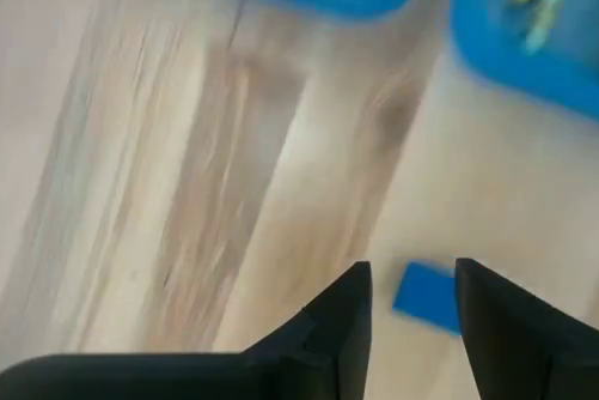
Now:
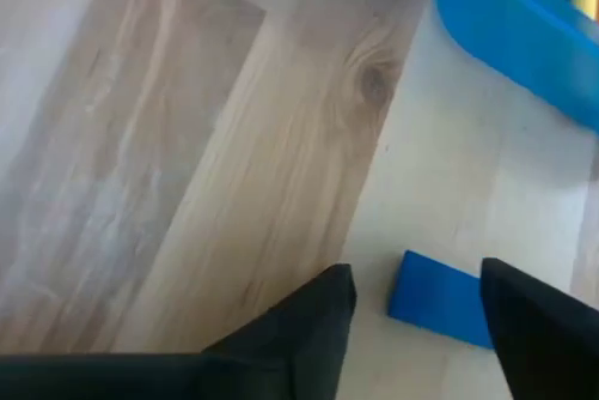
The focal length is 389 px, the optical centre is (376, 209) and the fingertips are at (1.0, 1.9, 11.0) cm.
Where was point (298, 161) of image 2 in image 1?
[330, 196]
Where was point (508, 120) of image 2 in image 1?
[538, 134]
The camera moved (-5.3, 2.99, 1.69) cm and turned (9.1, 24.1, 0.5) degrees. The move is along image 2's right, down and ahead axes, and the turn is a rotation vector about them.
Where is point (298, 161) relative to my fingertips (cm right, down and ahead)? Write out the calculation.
Match in image 1: (330, 196)
Lens distortion: small
Corrected for the turn = (330, 196) rotated by (-9.1, -24.1, -0.5) degrees = (142, 263)
Disparity in x = 142 - 298 = -156 px
Pixels from centre = 142 - 376 = -234 px
Depth = (focal length × move right - pixels from centre × move ahead) / disparity = (389 × (-5.3) - (-234) × 1.69) / (-156) = (-2061.7 - (-395.46)) / (-156) = -1666.24 / (-156) = 10.7 cm
Right of the camera = (x - centre x) × depth / focal length = (298 - 376) × 10.7 / 389 = -2.1 cm
Down from the camera = (y - centre y) × depth / focal length = (161 - 209) × 10.7 / 389 = -1.3 cm
Offset = (right, down, depth) - fingertips = (-2.1, -1.3, 10.7) - (1.0, 1.9, 11.0) = (-3.1, -3.2, -0.3) cm
Would the fingertips close on that exact spot? no
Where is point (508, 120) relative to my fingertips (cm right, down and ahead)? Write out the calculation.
Match in image 1: (538, 134)
Lens distortion: small
Corrected for the turn = (538, 134) rotated by (-9.1, -24.1, -0.5) degrees = (364, 200)
Disparity in x = 364 - 508 = -144 px
Pixels from centre = 364 - 376 = -12 px
Depth = (focal length × move right - pixels from centre × move ahead) / disparity = (389 × (-5.3) - (-12) × 1.69) / (-144) = (-2061.7 - (-20.28)) / (-144) = -2041.42 / (-144) = 14.2 cm
Right of the camera = (x - centre x) × depth / focal length = (508 - 376) × 14.2 / 389 = 4.8 cm
Down from the camera = (y - centre y) × depth / focal length = (120 - 209) × 14.2 / 389 = -3.2 cm
Offset = (right, down, depth) - fingertips = (4.8, -3.2, 14.2) - (1.0, 1.9, 11.0) = (3.8, -5.1, 3.2) cm
Would the fingertips close on that exact spot? no
